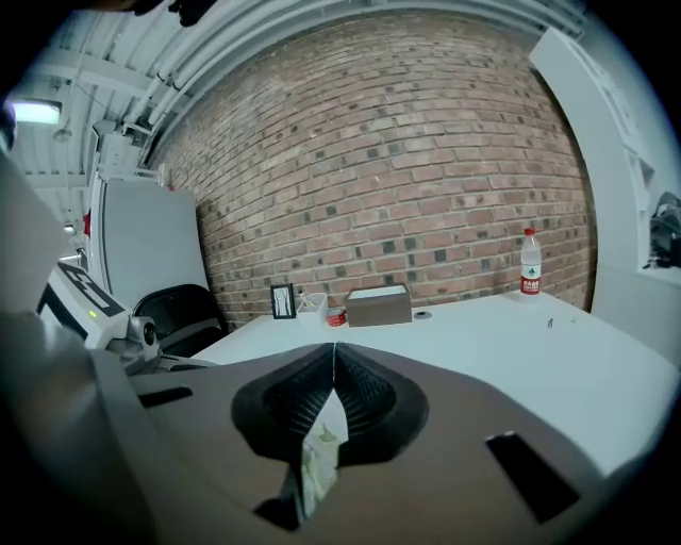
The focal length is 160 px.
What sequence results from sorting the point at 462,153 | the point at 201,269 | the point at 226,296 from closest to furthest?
the point at 462,153
the point at 201,269
the point at 226,296

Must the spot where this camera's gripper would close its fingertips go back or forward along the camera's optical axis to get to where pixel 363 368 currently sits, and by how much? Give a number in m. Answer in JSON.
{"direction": "back", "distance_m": 0.032}

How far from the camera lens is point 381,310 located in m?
0.464

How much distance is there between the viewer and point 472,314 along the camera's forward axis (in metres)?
0.386

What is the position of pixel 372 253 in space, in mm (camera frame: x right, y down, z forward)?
(123, -49, 570)

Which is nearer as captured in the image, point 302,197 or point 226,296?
point 302,197

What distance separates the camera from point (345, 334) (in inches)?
18.22

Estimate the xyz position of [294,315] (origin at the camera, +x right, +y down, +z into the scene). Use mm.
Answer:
(-190, 206, 657)

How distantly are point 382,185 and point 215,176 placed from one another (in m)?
0.908

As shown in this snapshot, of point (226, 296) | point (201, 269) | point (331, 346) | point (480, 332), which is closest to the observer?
point (331, 346)

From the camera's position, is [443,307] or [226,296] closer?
[443,307]

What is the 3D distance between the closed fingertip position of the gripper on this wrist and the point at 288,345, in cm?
41.8

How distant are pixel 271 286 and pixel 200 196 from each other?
30.22 inches

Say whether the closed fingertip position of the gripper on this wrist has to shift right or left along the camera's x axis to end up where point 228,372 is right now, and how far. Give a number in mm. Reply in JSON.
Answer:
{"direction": "left", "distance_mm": 41}

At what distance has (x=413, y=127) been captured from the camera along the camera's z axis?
1.468 feet

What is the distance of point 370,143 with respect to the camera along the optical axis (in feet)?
1.643

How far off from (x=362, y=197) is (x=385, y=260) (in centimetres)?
24.1

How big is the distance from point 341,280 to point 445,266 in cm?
38.8

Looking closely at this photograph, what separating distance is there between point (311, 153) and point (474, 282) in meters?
0.797

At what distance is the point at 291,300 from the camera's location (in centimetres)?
66.3

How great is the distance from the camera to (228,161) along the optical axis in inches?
26.45

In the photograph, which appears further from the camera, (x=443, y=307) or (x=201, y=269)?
(x=201, y=269)

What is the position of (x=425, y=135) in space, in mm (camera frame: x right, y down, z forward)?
(313, -478, 443)

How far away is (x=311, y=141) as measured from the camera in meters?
0.553

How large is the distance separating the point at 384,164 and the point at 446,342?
0.582 meters

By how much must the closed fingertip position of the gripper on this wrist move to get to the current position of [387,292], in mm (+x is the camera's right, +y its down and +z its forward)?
(170, 29, 411)

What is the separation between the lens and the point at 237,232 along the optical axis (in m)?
0.715
